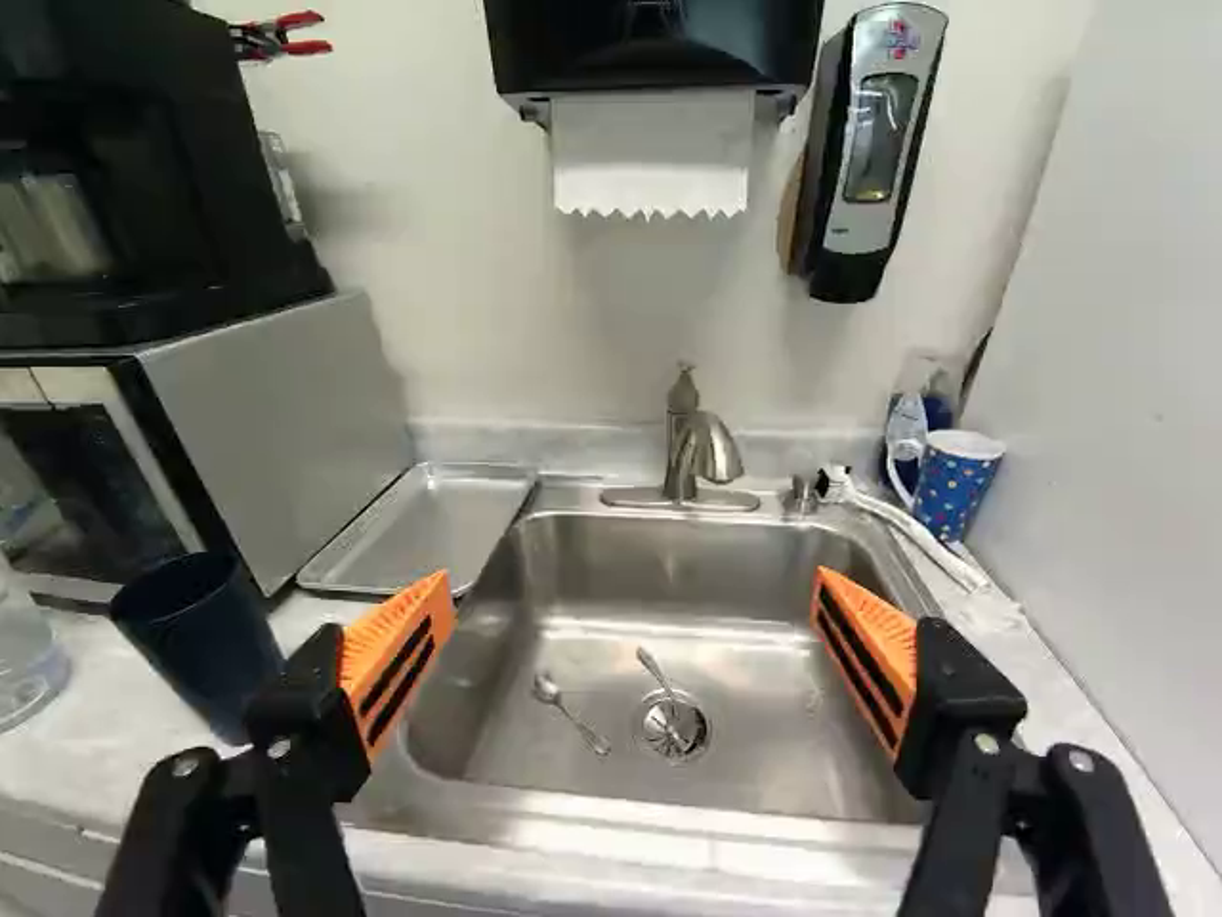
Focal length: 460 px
To drag the blue dotted mug away from the centre of the photo, which way should it be pulled, left or right?
right
Suppose the image is mirrored so that its left and right trade places. Is the blue dotted mug then on the left or right side?
left
